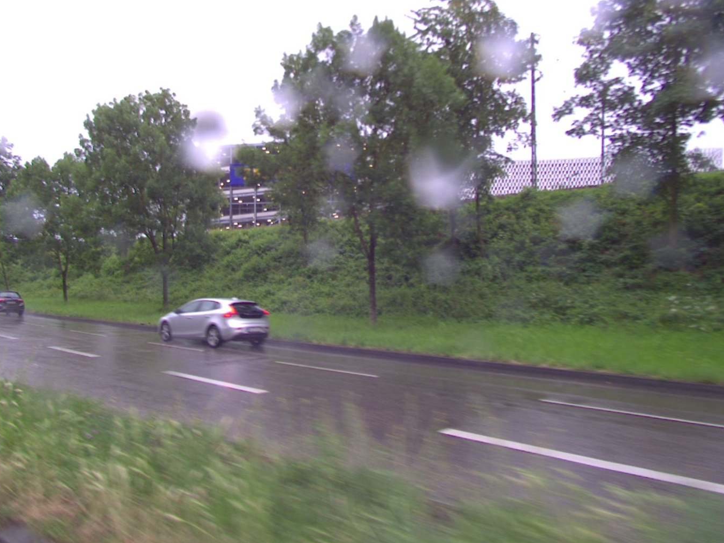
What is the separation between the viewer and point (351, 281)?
27.9 m

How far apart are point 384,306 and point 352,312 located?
147 cm

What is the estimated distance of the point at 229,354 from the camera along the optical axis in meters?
14.0

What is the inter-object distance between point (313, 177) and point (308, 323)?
6.38 metres

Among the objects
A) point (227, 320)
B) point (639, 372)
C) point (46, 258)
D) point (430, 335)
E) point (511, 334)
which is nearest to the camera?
point (639, 372)

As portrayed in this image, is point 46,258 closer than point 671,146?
No

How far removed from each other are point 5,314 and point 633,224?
104 feet

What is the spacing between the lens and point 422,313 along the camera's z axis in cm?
2147

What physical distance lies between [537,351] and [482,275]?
10.7m

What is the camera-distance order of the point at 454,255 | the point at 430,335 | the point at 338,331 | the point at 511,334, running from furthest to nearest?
the point at 454,255 > the point at 338,331 > the point at 430,335 > the point at 511,334

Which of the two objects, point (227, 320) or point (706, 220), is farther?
point (706, 220)

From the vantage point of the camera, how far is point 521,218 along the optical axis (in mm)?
27144

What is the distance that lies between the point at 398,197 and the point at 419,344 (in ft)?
14.4

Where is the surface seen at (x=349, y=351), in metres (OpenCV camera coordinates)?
(-0.38, 2.16, 14.75)

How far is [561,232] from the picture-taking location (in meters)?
23.7

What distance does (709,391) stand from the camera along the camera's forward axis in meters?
9.67

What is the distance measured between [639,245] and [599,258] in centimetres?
145

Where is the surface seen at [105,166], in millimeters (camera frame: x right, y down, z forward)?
(-12670, -5055, 25210)

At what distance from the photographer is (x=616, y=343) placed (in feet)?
46.3

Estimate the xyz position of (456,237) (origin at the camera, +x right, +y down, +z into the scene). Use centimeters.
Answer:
(396, -139, 2338)

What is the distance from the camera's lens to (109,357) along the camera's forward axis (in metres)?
12.3

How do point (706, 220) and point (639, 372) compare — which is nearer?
point (639, 372)

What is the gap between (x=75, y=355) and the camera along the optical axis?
41.6 feet
